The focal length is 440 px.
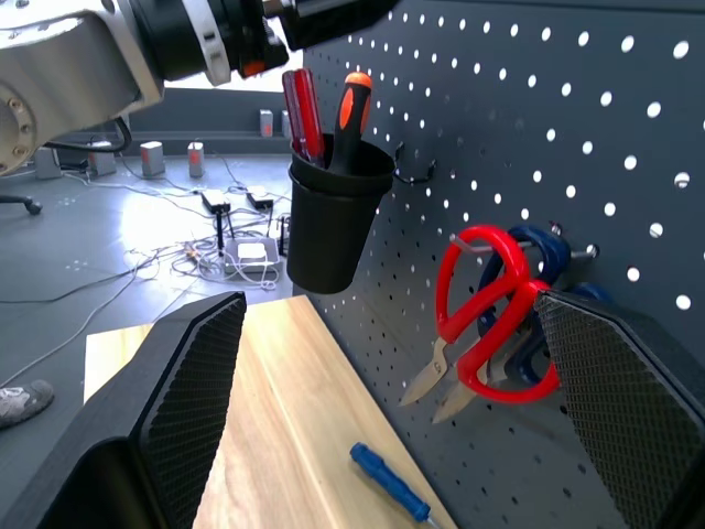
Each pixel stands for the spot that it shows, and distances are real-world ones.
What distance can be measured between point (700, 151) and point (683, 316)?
71 millimetres

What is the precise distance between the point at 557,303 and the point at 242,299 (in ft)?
0.235

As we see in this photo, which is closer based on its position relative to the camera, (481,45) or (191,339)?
(191,339)

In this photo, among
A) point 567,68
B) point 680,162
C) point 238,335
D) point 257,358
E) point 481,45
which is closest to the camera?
point 238,335

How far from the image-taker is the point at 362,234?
1.197 ft

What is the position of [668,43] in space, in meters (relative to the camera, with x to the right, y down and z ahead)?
(0.135, -0.092, 0.181)

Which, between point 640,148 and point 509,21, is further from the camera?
point 509,21

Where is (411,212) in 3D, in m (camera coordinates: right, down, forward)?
(0.055, -0.044, 0.374)

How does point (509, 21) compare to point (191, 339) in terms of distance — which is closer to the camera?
point (191, 339)

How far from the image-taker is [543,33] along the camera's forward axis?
9.20 inches

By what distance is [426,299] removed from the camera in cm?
37.6

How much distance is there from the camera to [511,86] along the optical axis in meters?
0.258

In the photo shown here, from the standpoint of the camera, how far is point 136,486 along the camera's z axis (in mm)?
59

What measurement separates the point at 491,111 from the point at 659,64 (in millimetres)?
101

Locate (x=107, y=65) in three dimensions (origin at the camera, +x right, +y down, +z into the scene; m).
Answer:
(-0.117, -0.096, 0.209)

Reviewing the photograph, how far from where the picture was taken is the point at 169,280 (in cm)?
181.4

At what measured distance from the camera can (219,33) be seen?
0.728ft

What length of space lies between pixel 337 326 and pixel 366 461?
209 millimetres

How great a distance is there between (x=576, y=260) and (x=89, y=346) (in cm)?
50.7

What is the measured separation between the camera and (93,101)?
21.0 cm

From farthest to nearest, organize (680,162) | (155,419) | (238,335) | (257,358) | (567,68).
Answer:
(257,358)
(567,68)
(680,162)
(238,335)
(155,419)

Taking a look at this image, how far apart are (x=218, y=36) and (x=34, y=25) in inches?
3.13

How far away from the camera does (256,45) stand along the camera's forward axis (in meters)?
0.233
